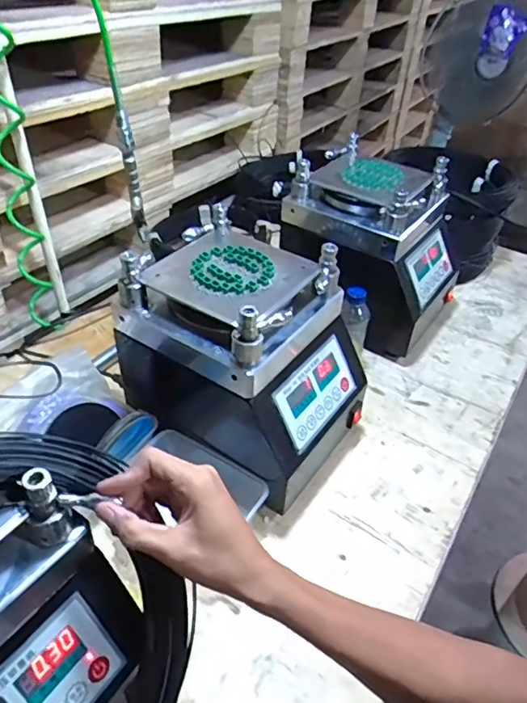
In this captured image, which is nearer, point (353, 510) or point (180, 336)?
point (180, 336)

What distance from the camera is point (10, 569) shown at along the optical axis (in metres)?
0.392

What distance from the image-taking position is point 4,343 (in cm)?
102.6

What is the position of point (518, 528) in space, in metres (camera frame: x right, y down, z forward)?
(0.759, 0.526, 1.575)

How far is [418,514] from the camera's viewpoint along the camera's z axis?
2.404ft

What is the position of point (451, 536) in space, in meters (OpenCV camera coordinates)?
(0.250, 0.246, 0.704)

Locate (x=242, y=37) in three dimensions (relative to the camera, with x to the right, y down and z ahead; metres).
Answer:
(-0.049, -0.747, 1.258)

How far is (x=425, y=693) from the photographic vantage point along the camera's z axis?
381 mm

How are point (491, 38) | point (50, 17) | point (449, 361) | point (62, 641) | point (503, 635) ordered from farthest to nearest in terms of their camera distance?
1. point (491, 38)
2. point (503, 635)
3. point (449, 361)
4. point (50, 17)
5. point (62, 641)

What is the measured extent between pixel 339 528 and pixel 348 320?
13.40 inches

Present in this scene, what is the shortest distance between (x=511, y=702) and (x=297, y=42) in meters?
1.488

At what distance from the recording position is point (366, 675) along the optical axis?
1.302 feet

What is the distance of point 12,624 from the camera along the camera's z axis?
413 mm

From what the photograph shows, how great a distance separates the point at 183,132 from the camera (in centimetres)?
122.3

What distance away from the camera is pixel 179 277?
2.130 feet

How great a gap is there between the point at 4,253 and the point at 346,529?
744mm

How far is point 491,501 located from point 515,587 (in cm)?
28.6

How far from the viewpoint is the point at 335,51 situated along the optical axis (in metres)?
1.727

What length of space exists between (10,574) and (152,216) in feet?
3.327

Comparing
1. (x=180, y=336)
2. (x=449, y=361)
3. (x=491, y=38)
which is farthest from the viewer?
(x=491, y=38)

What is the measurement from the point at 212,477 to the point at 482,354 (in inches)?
30.39

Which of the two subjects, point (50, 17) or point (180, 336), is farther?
point (50, 17)

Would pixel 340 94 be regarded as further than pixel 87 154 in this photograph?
Yes
